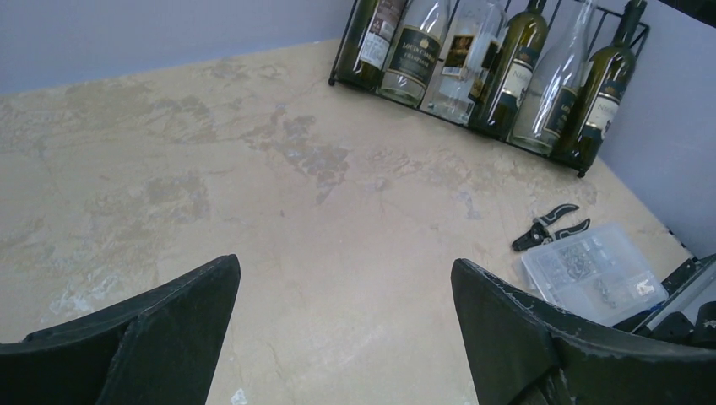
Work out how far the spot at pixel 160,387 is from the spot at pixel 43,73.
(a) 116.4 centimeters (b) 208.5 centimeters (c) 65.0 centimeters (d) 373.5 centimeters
(c)
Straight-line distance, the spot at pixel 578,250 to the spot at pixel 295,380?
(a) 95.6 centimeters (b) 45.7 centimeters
(b)
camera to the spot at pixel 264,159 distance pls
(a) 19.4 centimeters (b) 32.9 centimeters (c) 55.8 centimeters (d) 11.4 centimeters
(c)
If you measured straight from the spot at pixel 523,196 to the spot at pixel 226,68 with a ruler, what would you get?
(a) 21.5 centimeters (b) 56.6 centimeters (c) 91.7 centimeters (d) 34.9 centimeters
(b)
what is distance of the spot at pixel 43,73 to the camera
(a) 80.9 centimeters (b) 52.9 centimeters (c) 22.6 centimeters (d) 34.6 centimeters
(b)
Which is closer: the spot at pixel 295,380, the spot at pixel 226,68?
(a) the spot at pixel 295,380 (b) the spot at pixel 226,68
(a)
